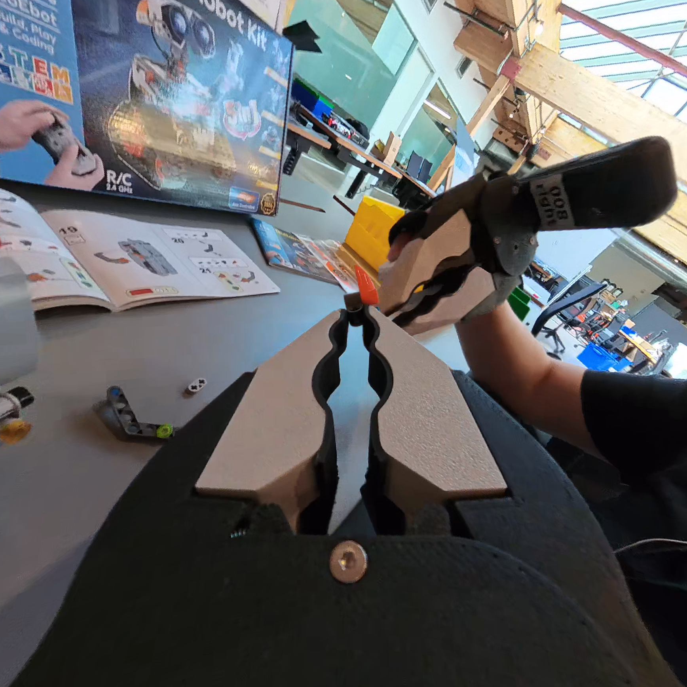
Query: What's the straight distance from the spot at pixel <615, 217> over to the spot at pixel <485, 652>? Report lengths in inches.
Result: 9.1 in
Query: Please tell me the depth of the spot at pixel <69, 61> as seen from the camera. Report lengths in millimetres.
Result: 266 mm
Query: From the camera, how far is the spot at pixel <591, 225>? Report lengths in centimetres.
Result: 19.9 cm
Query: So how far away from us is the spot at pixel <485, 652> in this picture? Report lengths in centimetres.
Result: 4.1 cm
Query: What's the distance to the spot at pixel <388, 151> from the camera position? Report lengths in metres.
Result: 3.015 m
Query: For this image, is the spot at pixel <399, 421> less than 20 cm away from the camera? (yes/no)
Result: yes
